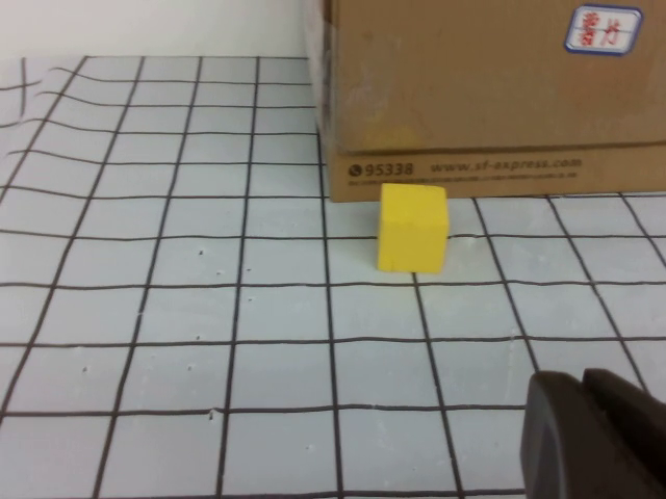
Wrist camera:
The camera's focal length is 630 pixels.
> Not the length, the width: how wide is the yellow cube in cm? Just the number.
3.7
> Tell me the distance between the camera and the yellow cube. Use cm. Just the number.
33.6
